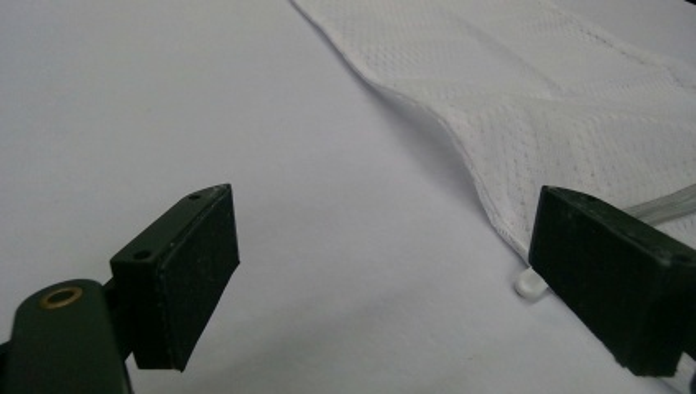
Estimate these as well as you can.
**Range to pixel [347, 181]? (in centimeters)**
Roughly 19.0 centimeters.

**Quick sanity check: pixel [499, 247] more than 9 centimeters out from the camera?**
Yes.

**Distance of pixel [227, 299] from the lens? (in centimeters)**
Roughly 14.4 centimeters.

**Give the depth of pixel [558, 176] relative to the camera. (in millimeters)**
Roughly 207 millimeters.

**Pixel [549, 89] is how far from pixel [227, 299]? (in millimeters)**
Roughly 274 millimeters.

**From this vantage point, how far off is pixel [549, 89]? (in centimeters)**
Roughly 27.6 centimeters.

